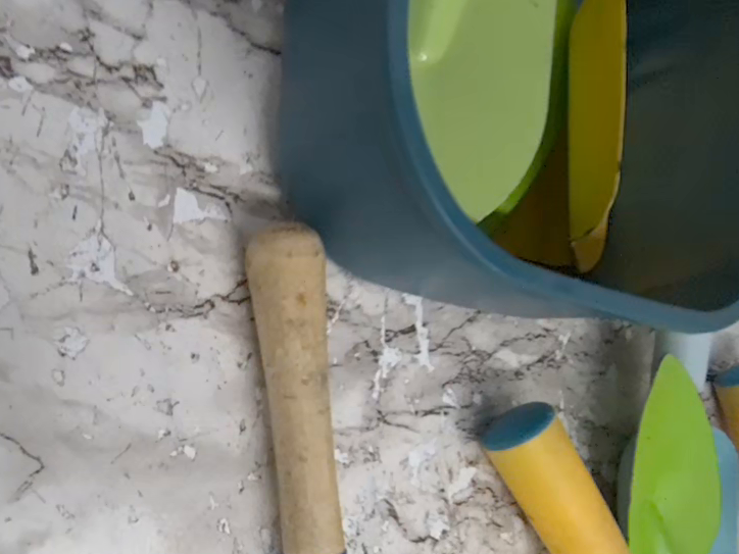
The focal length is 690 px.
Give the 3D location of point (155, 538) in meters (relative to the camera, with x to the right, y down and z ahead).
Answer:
(-0.058, 0.068, 0.178)

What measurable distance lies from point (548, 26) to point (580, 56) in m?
0.02

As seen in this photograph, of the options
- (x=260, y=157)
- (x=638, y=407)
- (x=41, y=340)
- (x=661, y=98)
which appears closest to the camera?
(x=41, y=340)

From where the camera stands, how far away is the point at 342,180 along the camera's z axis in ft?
0.63

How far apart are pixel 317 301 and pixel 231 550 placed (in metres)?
0.07

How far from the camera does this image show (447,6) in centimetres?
24.0

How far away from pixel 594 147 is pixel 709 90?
0.06 m

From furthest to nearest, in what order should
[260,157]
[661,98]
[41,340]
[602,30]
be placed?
[661,98] > [602,30] > [260,157] > [41,340]

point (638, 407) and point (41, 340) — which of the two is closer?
point (41, 340)

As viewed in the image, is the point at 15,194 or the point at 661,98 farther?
the point at 661,98

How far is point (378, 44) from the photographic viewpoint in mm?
172

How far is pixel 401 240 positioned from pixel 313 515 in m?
0.07

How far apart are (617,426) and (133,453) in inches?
8.56

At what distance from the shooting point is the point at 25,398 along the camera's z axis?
0.523 feet

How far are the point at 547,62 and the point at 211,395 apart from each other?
14.1 centimetres

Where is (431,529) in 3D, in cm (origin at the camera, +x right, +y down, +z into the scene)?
(2.0, 8.3, 24.7)

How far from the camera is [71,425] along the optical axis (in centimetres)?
16.7

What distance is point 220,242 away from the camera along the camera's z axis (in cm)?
20.7

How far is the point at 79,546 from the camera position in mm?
163

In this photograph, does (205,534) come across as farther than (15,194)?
Yes

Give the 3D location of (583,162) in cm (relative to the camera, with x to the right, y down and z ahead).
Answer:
(6.3, -3.2, 26.1)

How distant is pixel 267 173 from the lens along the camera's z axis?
221 mm

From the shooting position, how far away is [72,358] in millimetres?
170
